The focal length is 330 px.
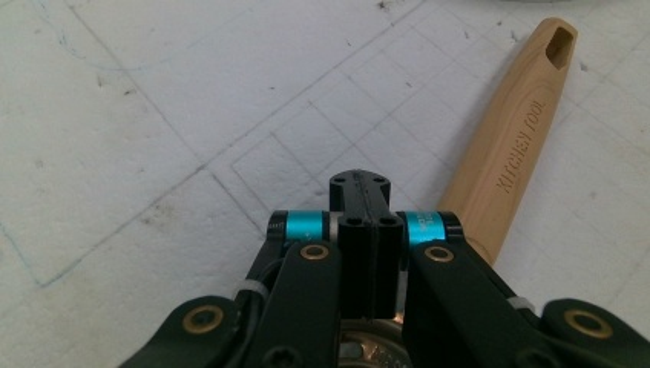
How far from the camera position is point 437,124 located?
12.9 centimetres

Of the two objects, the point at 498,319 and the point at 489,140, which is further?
the point at 489,140

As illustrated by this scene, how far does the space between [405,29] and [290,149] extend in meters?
0.077

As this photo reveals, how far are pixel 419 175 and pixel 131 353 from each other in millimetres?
110

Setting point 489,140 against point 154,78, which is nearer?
point 489,140

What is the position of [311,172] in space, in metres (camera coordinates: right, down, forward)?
(-0.005, -0.004, 0.121)

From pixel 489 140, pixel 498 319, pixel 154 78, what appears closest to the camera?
pixel 498 319

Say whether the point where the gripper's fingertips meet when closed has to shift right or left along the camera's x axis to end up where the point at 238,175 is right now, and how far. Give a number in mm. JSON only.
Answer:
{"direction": "left", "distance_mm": 41}

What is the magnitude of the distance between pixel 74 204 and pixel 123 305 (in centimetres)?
4.2

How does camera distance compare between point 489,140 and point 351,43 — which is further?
point 351,43

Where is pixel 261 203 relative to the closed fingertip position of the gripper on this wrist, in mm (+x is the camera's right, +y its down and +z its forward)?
(-32, -1, 4)

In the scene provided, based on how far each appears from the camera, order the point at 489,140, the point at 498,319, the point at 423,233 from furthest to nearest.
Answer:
the point at 489,140
the point at 423,233
the point at 498,319

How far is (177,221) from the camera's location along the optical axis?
0.375 ft

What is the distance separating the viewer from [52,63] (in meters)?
0.139

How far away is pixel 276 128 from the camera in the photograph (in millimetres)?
128

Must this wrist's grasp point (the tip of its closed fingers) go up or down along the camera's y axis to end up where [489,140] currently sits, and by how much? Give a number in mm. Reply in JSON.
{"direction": "up", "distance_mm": 23}

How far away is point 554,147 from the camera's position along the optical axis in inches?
4.95

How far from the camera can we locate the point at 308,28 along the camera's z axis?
0.147 metres

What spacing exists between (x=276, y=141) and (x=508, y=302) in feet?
0.305

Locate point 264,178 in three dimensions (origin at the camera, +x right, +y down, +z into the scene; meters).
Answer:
(-0.022, -0.002, 0.120)

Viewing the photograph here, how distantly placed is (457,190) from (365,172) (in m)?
0.028

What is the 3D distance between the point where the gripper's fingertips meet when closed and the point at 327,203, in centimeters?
0.9

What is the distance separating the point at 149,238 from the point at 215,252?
23mm

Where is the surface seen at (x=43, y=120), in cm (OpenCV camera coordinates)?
(-11.0, -2.5, 12.9)

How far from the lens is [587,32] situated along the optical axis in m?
0.147

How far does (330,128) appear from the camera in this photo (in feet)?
0.421

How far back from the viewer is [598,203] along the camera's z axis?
0.118 m
